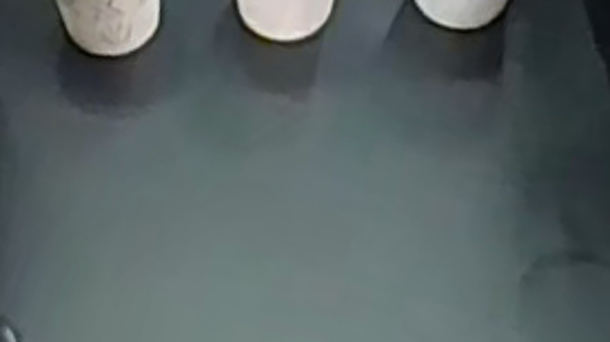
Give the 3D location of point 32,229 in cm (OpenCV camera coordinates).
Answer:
(-13.8, 3.0, 63.3)

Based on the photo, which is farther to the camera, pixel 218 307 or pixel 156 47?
pixel 156 47

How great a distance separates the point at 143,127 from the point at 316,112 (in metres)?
0.09

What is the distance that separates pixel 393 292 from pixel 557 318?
7.9 centimetres

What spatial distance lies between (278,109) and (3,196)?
156 millimetres

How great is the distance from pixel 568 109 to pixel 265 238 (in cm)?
17.3

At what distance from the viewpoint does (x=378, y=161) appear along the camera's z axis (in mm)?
670

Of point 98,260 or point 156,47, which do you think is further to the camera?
point 156,47

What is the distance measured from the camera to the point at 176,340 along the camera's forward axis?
61.6 cm

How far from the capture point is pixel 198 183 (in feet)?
2.17

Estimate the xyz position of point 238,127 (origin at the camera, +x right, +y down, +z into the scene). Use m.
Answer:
(-0.036, -0.023, 0.683)

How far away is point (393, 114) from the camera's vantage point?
0.68 m

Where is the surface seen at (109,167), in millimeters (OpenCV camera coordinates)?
(-103, -2, 661)

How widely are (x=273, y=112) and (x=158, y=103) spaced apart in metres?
0.06

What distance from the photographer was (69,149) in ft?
2.17

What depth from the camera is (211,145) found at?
0.68 meters

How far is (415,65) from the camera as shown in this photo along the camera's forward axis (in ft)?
2.29

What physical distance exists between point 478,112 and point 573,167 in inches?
2.28

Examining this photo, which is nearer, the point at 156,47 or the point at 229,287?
the point at 229,287

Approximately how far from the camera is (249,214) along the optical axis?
656mm

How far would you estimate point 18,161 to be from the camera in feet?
2.12
